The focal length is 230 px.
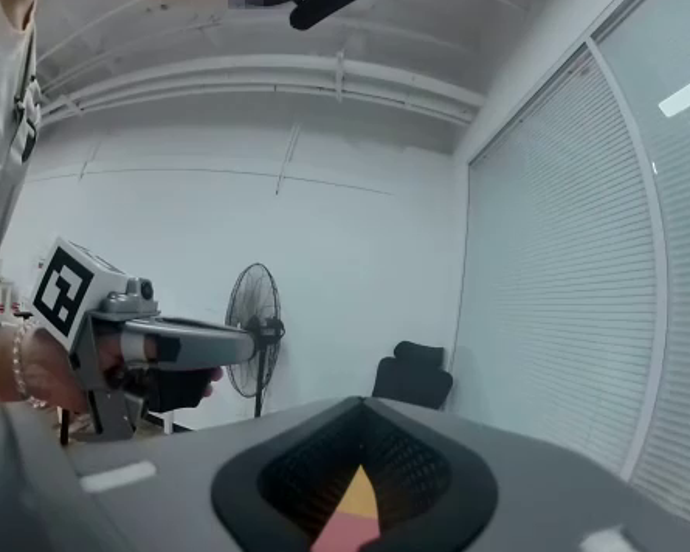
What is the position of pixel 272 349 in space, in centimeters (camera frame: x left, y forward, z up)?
(44.3, 134.9, -44.1)

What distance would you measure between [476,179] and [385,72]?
38.22 inches

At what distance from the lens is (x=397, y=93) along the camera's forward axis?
4.765ft

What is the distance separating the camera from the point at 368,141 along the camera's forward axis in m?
1.794

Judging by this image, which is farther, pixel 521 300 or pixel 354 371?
pixel 354 371

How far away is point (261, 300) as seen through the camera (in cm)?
147.1

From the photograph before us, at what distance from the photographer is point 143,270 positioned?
160.3 centimetres

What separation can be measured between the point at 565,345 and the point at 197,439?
38.10 inches

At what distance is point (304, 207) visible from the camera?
1707mm

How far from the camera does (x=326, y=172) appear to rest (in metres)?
1.745

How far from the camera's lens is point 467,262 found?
4.596ft

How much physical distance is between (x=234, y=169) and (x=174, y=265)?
0.888 m

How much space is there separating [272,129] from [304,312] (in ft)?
5.034

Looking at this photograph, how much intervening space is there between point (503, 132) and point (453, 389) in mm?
1576

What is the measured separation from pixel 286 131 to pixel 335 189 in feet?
2.306

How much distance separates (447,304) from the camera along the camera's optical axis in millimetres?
1580

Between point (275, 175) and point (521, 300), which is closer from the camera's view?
point (521, 300)

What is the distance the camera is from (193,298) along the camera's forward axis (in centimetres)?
160.0

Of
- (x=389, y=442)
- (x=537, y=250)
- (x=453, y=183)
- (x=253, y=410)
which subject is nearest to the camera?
(x=389, y=442)

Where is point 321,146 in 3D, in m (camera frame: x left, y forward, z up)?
(0.196, 1.772, 1.047)

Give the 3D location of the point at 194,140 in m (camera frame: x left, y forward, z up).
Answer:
(1.335, 1.743, 1.202)

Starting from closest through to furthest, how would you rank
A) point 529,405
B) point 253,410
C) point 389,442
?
point 389,442 → point 529,405 → point 253,410
